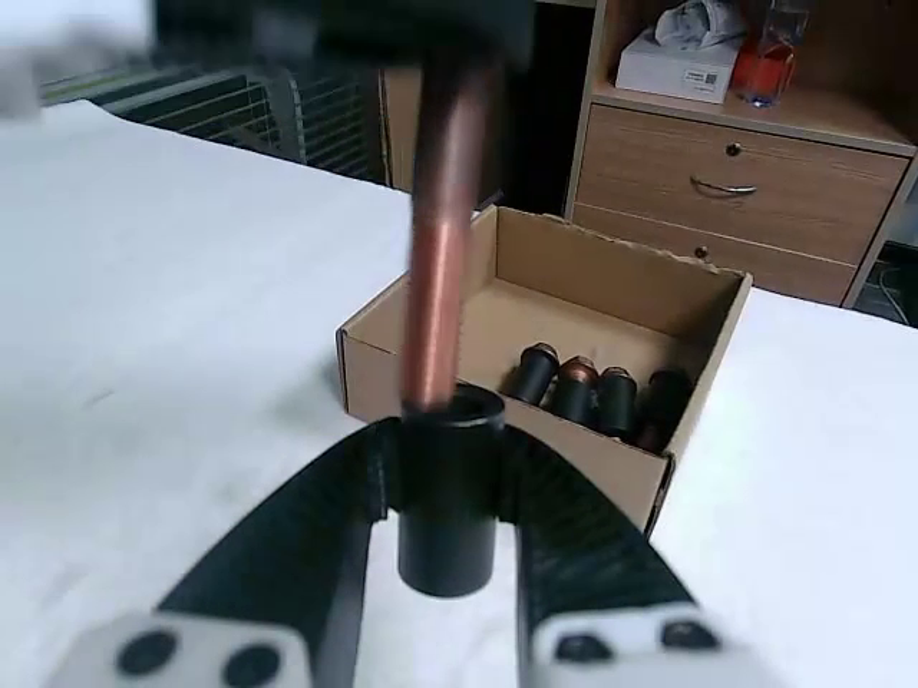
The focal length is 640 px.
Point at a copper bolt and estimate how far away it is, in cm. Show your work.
Location: (456, 86)
Endpoints: (416, 410), (460, 60)
Span in the image = √((460 − 416)² + (410 − 60)²) = 353 px
Real span ≈ 6.2 cm
Distance from the camera = focal length × real span ÷ span in the image = 640 × 6.2 ÷ 353 = 11.2 cm
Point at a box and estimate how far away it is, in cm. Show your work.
Location: (696, 75)
Endpoints: (621, 53), (732, 71)
Span in the image = √((732 − 621)² + (71 − 53)²) = 112 px
Real span ≈ 18.4 cm
Distance from the camera = focal length × real span ÷ span in the image = 640 × 18.4 ÷ 112 = 105.1 cm
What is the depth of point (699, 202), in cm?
114.2
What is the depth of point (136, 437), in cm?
30.0
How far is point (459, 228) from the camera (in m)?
0.115
